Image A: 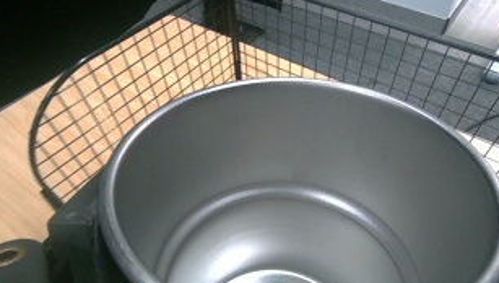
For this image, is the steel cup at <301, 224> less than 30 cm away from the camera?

Yep.

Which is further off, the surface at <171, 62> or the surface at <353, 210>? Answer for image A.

The surface at <171, 62>.

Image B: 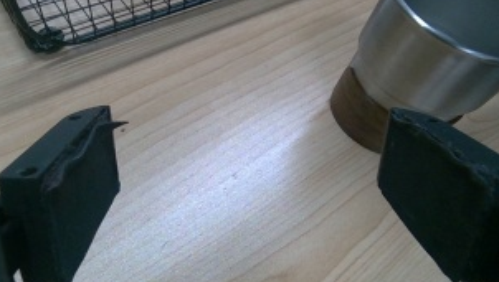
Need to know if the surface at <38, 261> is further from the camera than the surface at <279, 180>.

Nope.

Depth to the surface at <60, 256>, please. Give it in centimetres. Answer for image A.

6.6 cm.

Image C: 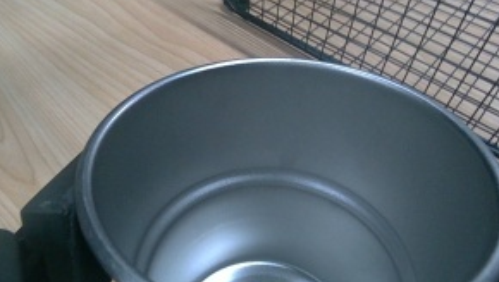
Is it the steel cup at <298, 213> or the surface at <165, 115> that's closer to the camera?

The surface at <165, 115>.

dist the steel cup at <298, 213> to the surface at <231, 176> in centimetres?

2.6 cm.

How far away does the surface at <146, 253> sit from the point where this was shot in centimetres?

9.7 cm.

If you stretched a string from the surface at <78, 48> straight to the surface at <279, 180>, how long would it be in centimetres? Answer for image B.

14.8 cm.

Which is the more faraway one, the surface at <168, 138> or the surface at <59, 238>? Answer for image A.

The surface at <168, 138>.

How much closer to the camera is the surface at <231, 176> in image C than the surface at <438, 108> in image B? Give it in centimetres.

5.6 cm.

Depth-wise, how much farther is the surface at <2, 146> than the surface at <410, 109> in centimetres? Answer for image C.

11.5 cm.

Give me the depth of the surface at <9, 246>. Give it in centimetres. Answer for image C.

5.8 cm.

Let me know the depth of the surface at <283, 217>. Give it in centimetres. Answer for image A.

12.5 cm.

